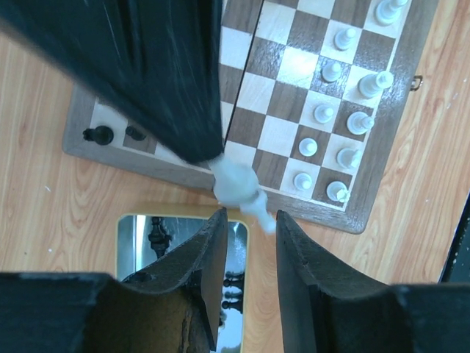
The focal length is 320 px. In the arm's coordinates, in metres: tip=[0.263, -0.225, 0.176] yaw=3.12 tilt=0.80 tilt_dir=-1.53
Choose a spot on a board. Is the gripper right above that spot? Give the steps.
Board: at (277, 33)
Where the gripper would land: (261, 185)
Offset right in the picture ≈ 0.013 m
Offset up in the picture ≈ 0.131 m
Picture right, in the arm's axes = (cos(yaw), sin(yaw)) = (cos(3.12), sin(3.12)) = (-1.000, 0.022)
Picture up, in the arm's axes = (-sin(yaw), cos(yaw)) = (-0.022, -1.000)
Move = offset right × picture right + offset up × picture up = 0.013 × (-1.000, 0.022) + 0.131 × (-0.022, -1.000) = (-0.016, -0.131) m
New position = tip + move = (0.263, -0.225) + (-0.016, -0.131) = (0.247, -0.356) m
Length of the move = √((-0.016)² + (-0.131)²) = 0.132 m
Lined up (within 0.02 m)? 0.132 ≥ 0.02, so no
